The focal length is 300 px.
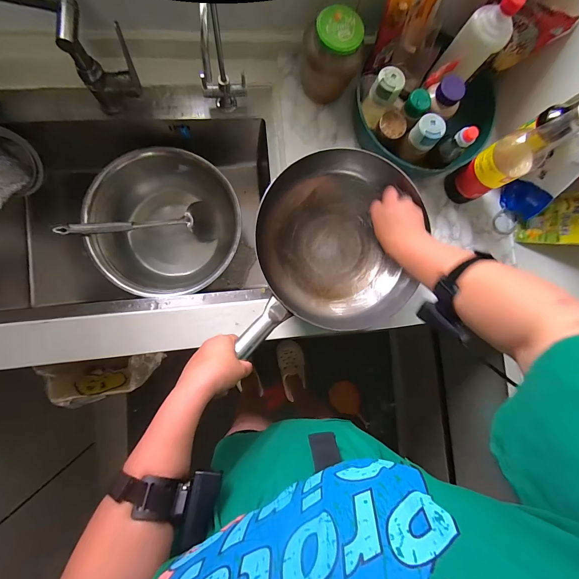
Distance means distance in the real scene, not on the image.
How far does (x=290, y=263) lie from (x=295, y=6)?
0.478 m

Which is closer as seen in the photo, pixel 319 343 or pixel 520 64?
pixel 520 64

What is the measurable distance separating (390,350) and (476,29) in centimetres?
118.5

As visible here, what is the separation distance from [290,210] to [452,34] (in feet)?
1.496

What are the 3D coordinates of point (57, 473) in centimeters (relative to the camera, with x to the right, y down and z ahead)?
(-70.3, 55.7, 90.1)

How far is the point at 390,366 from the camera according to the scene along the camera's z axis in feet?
4.682

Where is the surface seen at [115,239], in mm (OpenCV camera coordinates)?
(-393, -114, 670)

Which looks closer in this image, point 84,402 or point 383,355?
point 84,402

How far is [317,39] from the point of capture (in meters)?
0.528

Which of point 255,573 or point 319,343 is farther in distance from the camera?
point 319,343

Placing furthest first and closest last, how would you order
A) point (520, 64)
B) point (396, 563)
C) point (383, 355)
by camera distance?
point (383, 355) → point (520, 64) → point (396, 563)

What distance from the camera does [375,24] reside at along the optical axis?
53.9 centimetres

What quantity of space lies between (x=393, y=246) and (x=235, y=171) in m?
0.514

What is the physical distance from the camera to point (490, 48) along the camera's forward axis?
0.516 metres

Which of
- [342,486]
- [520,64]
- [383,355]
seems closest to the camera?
[342,486]

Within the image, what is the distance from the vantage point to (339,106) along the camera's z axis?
63.9 centimetres

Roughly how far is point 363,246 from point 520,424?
1.354 feet

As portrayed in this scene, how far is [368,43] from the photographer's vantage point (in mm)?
547

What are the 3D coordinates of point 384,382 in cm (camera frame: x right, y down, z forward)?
(45.1, 44.1, 142.2)

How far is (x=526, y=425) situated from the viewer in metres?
0.252

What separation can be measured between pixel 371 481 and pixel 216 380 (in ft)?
0.737

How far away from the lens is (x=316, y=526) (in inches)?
8.33

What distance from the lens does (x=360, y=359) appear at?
146.1 centimetres
